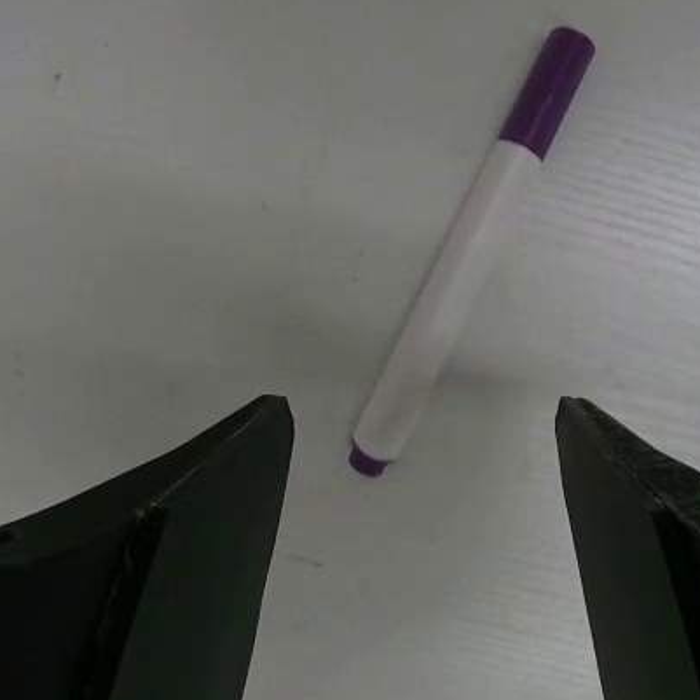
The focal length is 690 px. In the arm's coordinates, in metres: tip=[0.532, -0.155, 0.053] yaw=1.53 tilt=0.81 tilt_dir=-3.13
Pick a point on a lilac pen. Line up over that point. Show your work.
Lilac pen: pixel (468, 257)
Where the gripper would land: (432, 388)
Offset right in the image ≈ 0.010 m
Offset up in the image ≈ 0.033 m
Image right, in the arm's axes = (cos(yaw), sin(yaw)) = (cos(1.53), sin(1.53)) = (0.041, 0.999)
Image up, in the arm's axes = (-sin(yaw), cos(yaw)) = (-0.999, 0.041)
Move = offset right × image right + offset up × image up = 0.010 × (0.041, 0.999) + 0.033 × (-0.999, 0.041) = (-0.033, 0.011) m
Goal = tip + move = (0.532, -0.155) + (-0.033, 0.011) = (0.499, -0.144) m
Distance to move = √((-0.033)² + 0.011²) = 0.035 m
Already lined up (within 0.02 m)? 0.035 ≥ 0.02, so no
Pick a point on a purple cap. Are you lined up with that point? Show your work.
Purple cap: pixel (554, 81)
Where the gripper would land: (432, 388)
Offset right in the image ≈ 0.031 m
Offset up in the image ≈ 0.075 m
Image right, in the arm's axes = (cos(yaw), sin(yaw)) = (cos(1.53), sin(1.53)) = (0.041, 0.999)
Image up, in the arm's axes = (-sin(yaw), cos(yaw)) = (-0.999, 0.041)
Move = offset right × image right + offset up × image up = 0.031 × (0.041, 0.999) + 0.075 × (-0.999, 0.041) = (-0.074, 0.034) m
Goal = tip + move = (0.532, -0.155) + (-0.074, 0.034) = (0.458, -0.121) m
Distance to move = √((-0.074)² + 0.034²) = 0.081 m
Lined up (within 0.02 m)? 0.081 ≥ 0.02, so no
